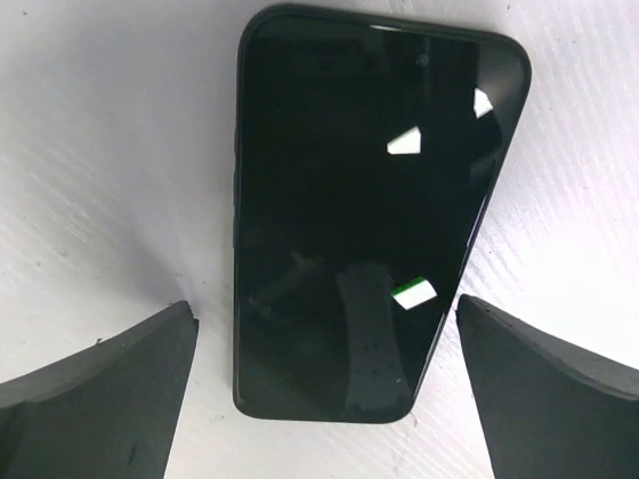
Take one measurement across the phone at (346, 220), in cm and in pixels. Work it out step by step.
Actual size: about 7.1 cm
Opposite edges: (235, 205), (474, 238)
Size in pixels = sqrt((474 - 235)^2 + (238 - 205)^2) = 241 px
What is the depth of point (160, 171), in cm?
12.2
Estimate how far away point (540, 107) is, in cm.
11.7
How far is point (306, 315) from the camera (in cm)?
15.0
